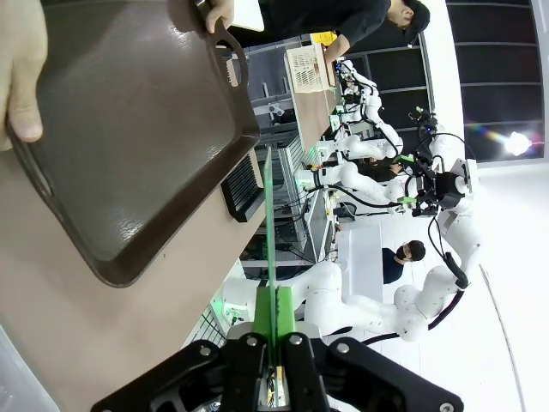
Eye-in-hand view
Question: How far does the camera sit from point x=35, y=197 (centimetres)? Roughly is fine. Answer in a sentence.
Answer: Seen from the camera, point x=35, y=197 lies at a depth of 33 centimeters.

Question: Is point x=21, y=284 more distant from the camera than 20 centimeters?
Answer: yes

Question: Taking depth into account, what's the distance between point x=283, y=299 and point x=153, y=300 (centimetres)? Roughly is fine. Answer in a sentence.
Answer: From point x=283, y=299 to point x=153, y=300 it is 49 centimeters.

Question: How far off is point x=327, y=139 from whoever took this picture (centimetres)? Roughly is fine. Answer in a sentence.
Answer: The distance between the lens and point x=327, y=139 is 296 centimeters.

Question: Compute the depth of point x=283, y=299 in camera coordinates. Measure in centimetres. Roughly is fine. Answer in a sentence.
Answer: The picture puts point x=283, y=299 at a depth of 13 centimeters.

